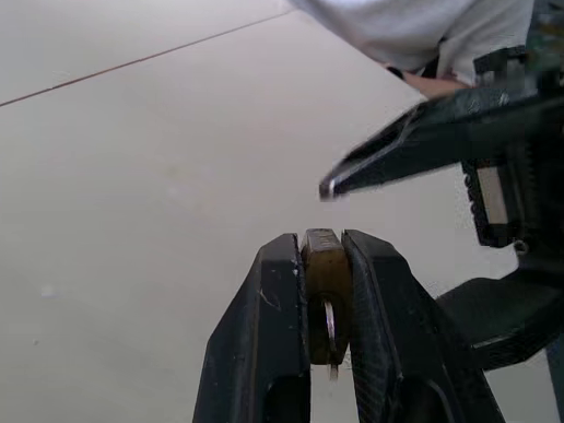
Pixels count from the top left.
Between point (450,153) and the brass padlock at (325,271), the one more in the foreground is the brass padlock at (325,271).
A straight line from point (273,265) to the brass padlock at (325,271) would be 1 cm long.
In camera coordinates, point (273,265) has a depth of 8 cm.
Of point (221,380) and point (535,247), the camera is farther from point (535,247).
